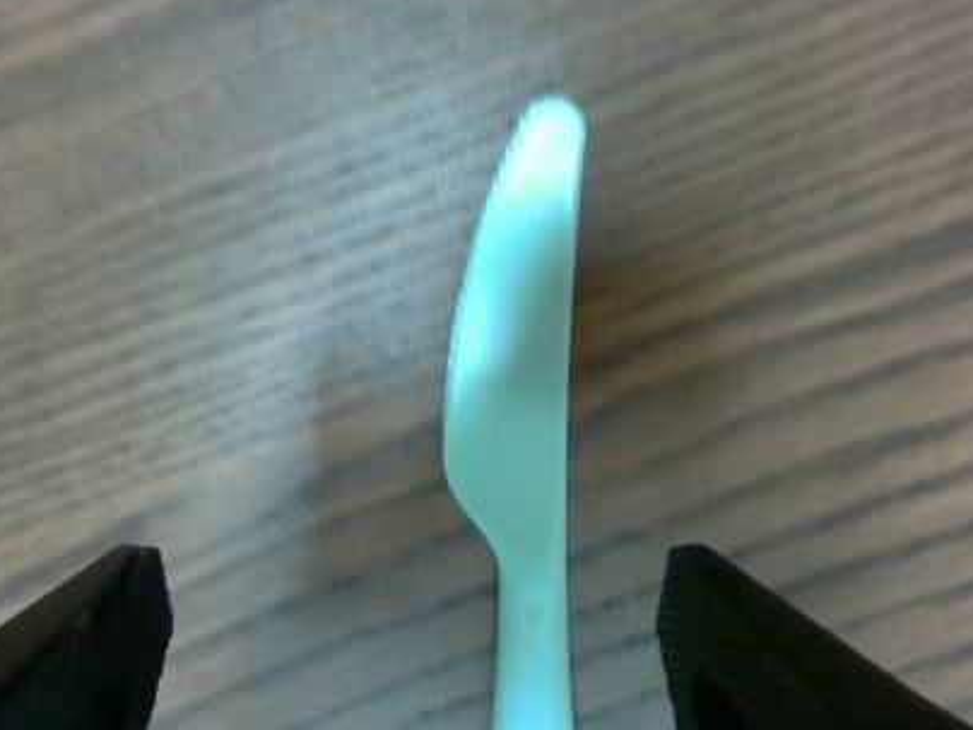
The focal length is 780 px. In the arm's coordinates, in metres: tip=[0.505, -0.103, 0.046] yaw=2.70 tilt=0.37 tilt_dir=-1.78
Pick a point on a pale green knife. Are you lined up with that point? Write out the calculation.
Pale green knife: at (509, 360)
Spot straight below the gripper: (427, 463)
Error right in the picture ≈ 0.015 m
Error up in the picture ≈ 0.020 m
Picture right, in the arm's axes = (cos(yaw), sin(yaw)) = (cos(2.70), sin(2.70)) = (-0.904, 0.427)
Picture up, in the arm's axes = (-sin(yaw), cos(yaw)) = (-0.427, -0.904)
Move = error right × picture right + error up × picture up = 0.015 × (-0.904, 0.427) + 0.020 × (-0.427, -0.904) = (-0.022, -0.012) m
Target = tip + move = (0.505, -0.103) + (-0.022, -0.012) = (0.483, -0.115) m
Length of the move = √((-0.022)² + (-0.012)²) = 0.025 m
Lined up (within 0.02 m)? 0.025 ≥ 0.02, so no
